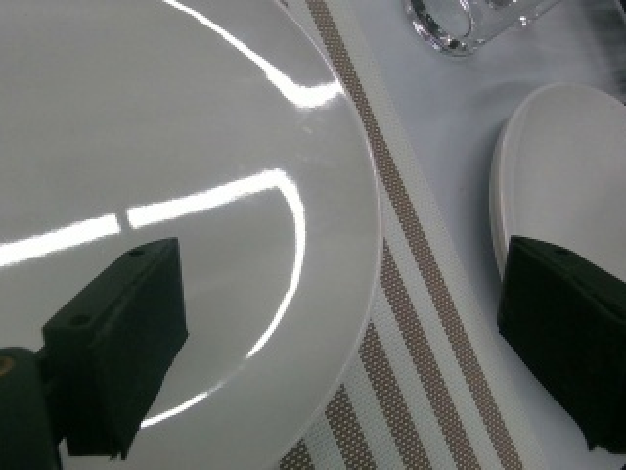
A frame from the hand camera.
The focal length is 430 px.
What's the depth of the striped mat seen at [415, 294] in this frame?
about 7.4in
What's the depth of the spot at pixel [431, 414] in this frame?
about 6.9in
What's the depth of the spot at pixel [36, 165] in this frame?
about 5.1in
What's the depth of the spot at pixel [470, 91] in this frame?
about 9.7in
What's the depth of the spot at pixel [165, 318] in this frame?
about 3.4in
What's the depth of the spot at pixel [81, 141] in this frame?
about 5.4in
